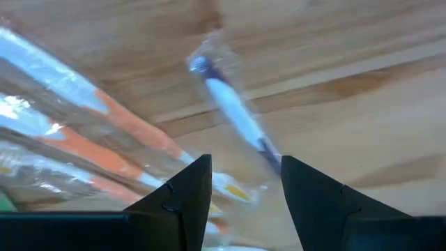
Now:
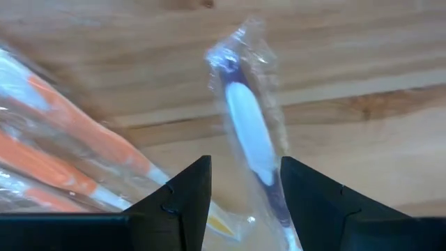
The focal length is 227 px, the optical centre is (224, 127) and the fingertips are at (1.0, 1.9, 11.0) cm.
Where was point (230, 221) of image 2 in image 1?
[245, 188]
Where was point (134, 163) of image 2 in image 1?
[168, 150]
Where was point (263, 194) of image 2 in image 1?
[268, 166]
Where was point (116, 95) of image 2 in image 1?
[156, 98]
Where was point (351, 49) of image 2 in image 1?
[316, 47]
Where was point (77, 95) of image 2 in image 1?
[128, 101]
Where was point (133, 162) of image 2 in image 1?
[167, 149]
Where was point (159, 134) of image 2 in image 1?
[186, 125]
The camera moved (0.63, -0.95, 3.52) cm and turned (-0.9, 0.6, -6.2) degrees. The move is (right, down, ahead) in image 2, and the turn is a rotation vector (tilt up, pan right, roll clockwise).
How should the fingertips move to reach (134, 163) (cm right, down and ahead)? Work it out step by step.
In image 1: (168, 150)
Lens distortion: small
Without the rotation = (168, 150) rotated by (0.9, -0.6, 6.2) degrees = (164, 140)
Disparity in x = 164 - 134 = 30 px
Pixels from centre = 164 - 224 = -60 px
Depth = (focal length × move right - pixels from centre × move ahead) / disparity = (227 × 0.63 - (-60) × 3.52) / 30 = (143.01 - (-211.2)) / 30 = 354.21 / 30 = 11.8 cm
Right of the camera = (x - centre x) × depth / focal length = (134 - 224) × 11.8 / 227 = -4.7 cm
Down from the camera = (y - centre y) × depth / focal length = (163 - 127) × 11.8 / 227 = 1.9 cm
From the fingertips = (right, down, depth) - fingertips = (-4.7, 1.9, 11.8) - (1.0, 1.9, 11.0) = (-5.7, 0.0, 0.8) cm
Would the fingertips close on that exact spot? no
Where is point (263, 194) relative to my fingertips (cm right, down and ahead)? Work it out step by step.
In image 1: (268, 166)
Lens distortion: small
Without the rotation = (268, 166) rotated by (0.9, -0.6, 6.2) degrees = (261, 167)
Disparity in y = 167 - 194 = -27 px
Pixels from centre = 167 - 127 = 40 px
Depth = (focal length × move down - pixels from centre × move ahead) / disparity = (227 × (-0.95) - 40 × 3.52) / (-27) = (-215.65 - 140.8) / (-27) = -356.45 / (-27) = 13.2 cm
Right of the camera = (x - centre x) × depth / focal length = (263 - 224) × 13.2 / 227 = 2.3 cm
Down from the camera = (y - centre y) × depth / focal length = (194 - 127) × 13.2 / 227 = 3.9 cm
From the fingertips = (right, down, depth) - fingertips = (2.3, 3.9, 13.2) - (1.0, 1.9, 11.0) = (1.3, 2.0, 2.2) cm
Would the fingertips close on that exact spot? no
